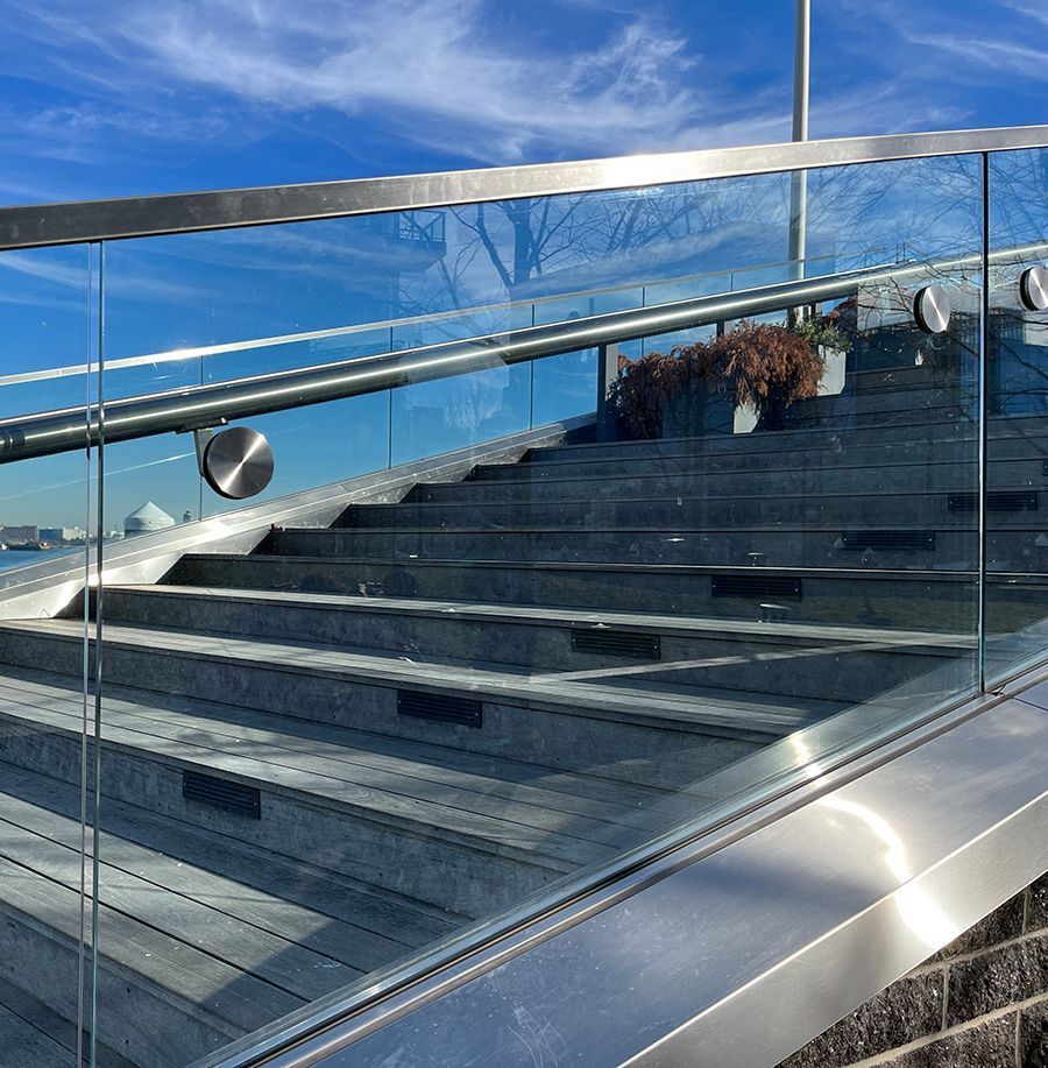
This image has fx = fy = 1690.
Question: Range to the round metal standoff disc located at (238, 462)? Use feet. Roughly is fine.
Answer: 6

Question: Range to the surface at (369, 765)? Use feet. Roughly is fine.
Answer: 6

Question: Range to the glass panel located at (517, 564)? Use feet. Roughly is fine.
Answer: 7

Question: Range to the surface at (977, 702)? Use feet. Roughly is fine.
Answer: 8

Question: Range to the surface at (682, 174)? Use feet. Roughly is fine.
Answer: 7

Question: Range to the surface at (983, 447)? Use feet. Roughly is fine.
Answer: 8

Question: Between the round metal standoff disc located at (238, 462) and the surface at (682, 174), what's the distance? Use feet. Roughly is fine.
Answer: 2

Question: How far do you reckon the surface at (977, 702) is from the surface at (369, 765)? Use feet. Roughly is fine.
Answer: 3

